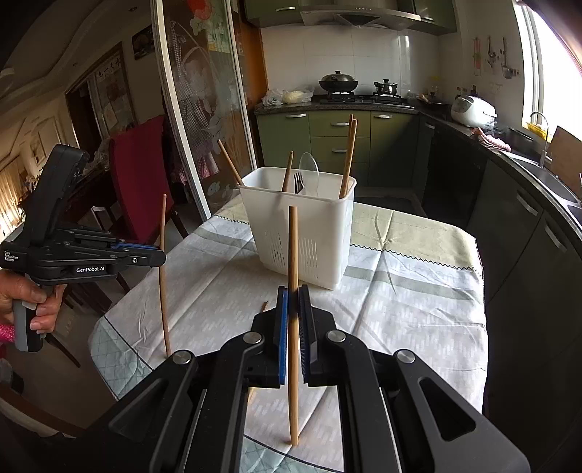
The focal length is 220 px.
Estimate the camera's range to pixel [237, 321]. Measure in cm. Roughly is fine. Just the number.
30
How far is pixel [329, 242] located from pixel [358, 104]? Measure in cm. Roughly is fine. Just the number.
157
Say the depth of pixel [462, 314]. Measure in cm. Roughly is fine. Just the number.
25
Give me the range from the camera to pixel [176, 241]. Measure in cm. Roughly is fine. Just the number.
165
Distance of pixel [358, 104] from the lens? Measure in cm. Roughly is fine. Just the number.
137
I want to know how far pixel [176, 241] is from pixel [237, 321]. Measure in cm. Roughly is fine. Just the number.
158
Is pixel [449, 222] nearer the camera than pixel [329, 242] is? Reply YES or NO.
NO
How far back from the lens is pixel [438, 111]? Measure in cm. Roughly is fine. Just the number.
125
